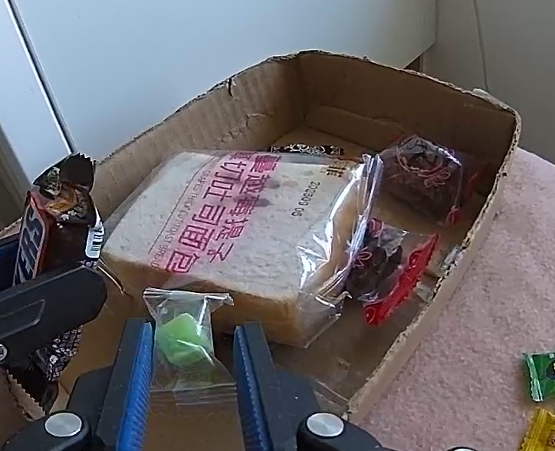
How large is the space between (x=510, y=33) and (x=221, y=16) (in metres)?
0.473

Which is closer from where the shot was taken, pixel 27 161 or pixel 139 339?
pixel 139 339

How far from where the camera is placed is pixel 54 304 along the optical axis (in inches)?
4.59

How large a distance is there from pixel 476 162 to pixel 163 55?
0.778 feet

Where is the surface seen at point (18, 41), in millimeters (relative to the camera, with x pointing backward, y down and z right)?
(-240, -113, -153)

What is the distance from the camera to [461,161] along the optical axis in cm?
26.4

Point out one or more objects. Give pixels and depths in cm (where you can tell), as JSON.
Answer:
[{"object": "red-tied packet", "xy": [389, 268], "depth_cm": 21.3}, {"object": "small clear zip bag", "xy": [185, 345]}]

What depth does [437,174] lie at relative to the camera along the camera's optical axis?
0.243m

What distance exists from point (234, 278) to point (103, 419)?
10.2 cm

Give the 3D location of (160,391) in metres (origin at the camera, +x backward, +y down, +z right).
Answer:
(-0.118, 0.044, -0.030)

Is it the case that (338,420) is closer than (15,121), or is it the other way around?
(338,420)

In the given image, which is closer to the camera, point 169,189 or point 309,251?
point 309,251

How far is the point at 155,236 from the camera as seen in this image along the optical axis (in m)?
0.200

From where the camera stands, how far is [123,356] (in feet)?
0.317

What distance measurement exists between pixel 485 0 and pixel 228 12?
0.449 meters

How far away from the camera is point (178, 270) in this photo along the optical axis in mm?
185

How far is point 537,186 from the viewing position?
27.6 cm

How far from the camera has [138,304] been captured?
202 mm
